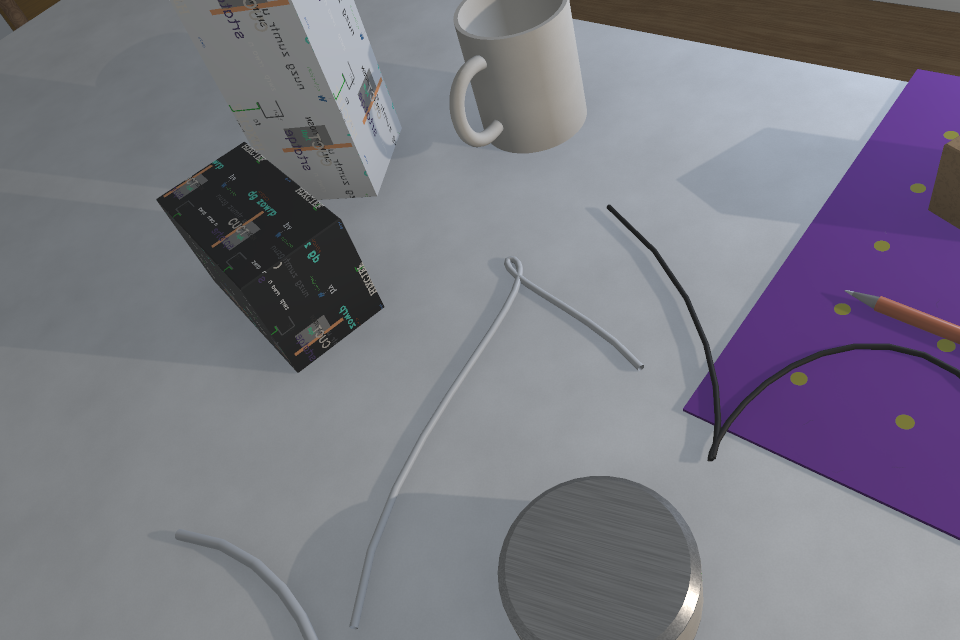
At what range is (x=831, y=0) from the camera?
2.143 metres

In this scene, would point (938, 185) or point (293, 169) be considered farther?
point (293, 169)

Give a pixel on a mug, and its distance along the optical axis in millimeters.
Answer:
(518,74), 524 millimeters

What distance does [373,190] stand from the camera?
577mm

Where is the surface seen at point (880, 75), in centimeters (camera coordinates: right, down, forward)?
(94.6, -57.7, 191.0)

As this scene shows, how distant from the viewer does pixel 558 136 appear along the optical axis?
566 mm

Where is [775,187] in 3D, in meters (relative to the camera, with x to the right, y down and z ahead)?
(0.181, -0.081, 0.496)

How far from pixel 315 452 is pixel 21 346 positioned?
0.265 meters

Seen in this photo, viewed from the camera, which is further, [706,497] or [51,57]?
[51,57]

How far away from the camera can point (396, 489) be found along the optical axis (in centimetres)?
41.8

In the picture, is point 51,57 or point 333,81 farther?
point 51,57

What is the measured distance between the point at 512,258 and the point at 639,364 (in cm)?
11.6

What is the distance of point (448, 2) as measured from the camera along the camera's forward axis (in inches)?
29.06

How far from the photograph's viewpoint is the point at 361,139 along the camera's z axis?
0.556 metres

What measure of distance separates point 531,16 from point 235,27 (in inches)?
8.06

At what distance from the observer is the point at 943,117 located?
498mm

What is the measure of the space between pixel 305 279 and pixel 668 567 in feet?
0.820

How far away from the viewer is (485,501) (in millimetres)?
406
